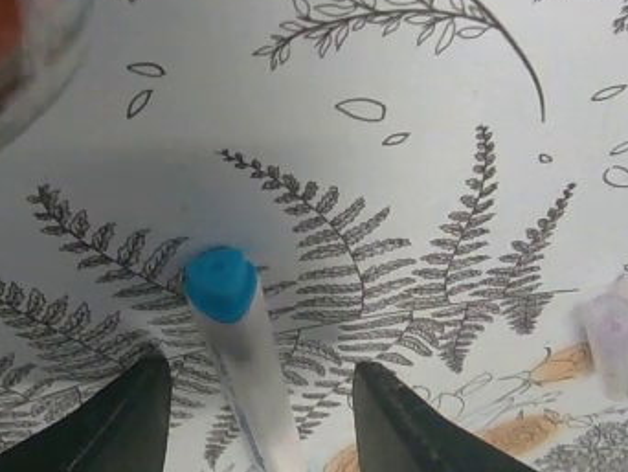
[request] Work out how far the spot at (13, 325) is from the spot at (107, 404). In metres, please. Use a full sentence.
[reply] The actual distance between the spot at (13, 325) and the spot at (107, 404) is close to 0.028 metres.
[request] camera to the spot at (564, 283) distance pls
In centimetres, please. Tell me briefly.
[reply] The depth of the spot at (564, 283) is 16.5 centimetres.
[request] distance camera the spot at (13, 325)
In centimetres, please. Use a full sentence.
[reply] The range from the camera to the spot at (13, 325) is 12.5 centimetres.
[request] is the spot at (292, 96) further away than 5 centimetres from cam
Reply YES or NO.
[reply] YES.
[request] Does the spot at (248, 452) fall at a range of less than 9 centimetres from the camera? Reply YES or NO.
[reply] NO.
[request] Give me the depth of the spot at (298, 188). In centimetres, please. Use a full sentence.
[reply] In camera coordinates, the spot at (298, 188) has a depth of 12.1 centimetres.
